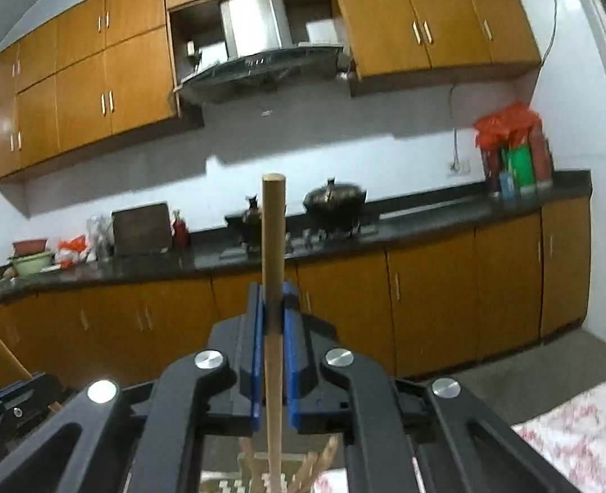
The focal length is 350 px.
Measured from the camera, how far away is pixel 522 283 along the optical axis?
141.8 cm

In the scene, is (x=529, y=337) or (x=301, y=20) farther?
(x=301, y=20)

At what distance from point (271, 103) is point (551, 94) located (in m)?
1.679

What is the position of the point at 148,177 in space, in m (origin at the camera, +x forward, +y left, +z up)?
(1.996, 0.976, 0.422)

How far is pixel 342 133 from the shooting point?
189.7 centimetres

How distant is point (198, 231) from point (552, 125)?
7.315ft

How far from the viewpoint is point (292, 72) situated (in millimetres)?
1615

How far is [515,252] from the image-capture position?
1394 millimetres

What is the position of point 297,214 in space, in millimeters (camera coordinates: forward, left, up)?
(1985, 30, 182)

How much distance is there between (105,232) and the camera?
1.975 metres

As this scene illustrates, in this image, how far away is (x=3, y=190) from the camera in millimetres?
1827

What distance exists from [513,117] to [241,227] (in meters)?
1.669

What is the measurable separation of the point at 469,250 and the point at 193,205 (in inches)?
60.75

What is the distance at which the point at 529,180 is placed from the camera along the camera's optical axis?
1644mm

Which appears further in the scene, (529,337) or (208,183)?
(208,183)

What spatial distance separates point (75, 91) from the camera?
153.7 centimetres

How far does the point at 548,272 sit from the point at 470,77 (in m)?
1.170

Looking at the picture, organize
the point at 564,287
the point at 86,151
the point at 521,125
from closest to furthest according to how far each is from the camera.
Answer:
1. the point at 564,287
2. the point at 521,125
3. the point at 86,151

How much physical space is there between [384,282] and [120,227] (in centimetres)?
163.0

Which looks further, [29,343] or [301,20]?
[301,20]

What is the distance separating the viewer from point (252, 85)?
1.678 metres

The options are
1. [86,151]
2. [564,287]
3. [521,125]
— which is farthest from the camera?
[86,151]

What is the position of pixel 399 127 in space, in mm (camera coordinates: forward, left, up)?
(1874, -576, 676)
